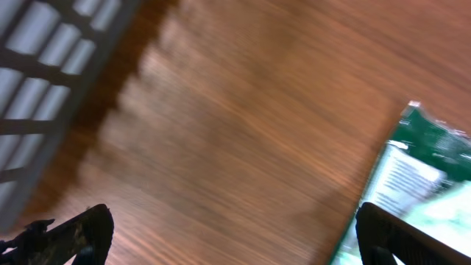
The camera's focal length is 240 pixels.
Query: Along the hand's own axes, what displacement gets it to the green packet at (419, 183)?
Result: 6.4 inches to the right, 2.4 inches down and 3.9 inches forward
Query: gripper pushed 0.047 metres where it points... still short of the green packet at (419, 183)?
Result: yep
